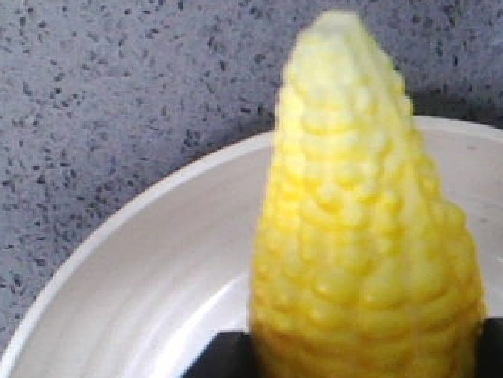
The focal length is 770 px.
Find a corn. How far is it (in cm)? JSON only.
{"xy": [366, 292], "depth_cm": 10.4}
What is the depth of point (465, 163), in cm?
18.2
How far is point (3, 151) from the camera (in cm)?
20.2
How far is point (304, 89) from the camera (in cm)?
10.7
